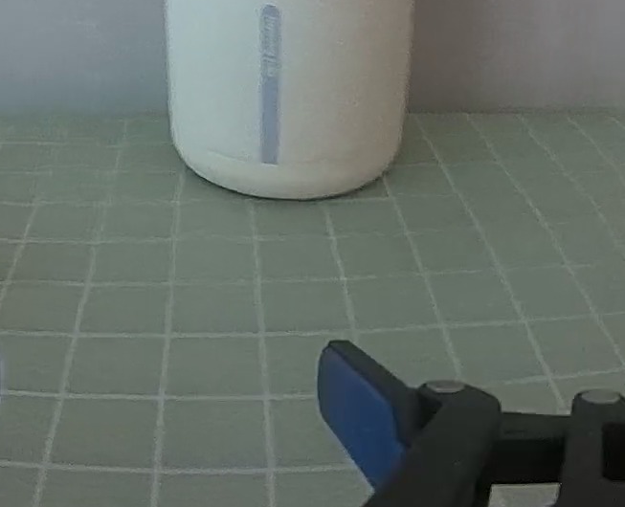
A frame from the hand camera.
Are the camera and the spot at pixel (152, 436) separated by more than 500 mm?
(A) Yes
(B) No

B

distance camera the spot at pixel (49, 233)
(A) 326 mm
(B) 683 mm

A

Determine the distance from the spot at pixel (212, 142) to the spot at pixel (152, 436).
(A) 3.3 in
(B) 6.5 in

B

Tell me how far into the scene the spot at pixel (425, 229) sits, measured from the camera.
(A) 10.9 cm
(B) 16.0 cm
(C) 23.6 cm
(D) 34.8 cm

D

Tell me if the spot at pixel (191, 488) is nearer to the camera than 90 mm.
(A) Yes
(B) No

B

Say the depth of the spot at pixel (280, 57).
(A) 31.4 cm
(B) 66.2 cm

A

